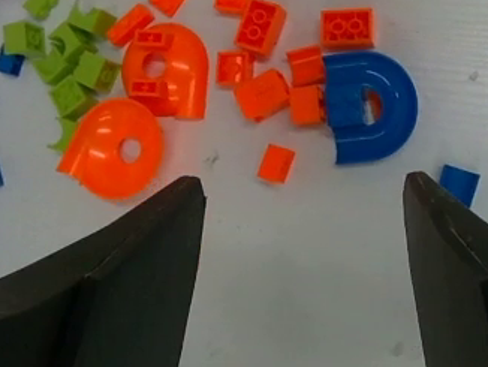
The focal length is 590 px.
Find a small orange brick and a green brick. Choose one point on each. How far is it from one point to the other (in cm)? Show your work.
Small orange brick: pixel (279, 159), depth ≈ 26.4 cm
Green brick: pixel (23, 35), depth ≈ 29.8 cm
Offset across the image ≈ 14.6 cm
Depth offset = 29.8 − 26.4 = 3.4 cm
Straight-line distance = √(offset across the image² + depth offset²) = √(14.6² + 3.4²) = 15.0 cm
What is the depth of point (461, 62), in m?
0.265
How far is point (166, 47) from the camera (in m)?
0.281
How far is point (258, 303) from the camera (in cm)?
27.1
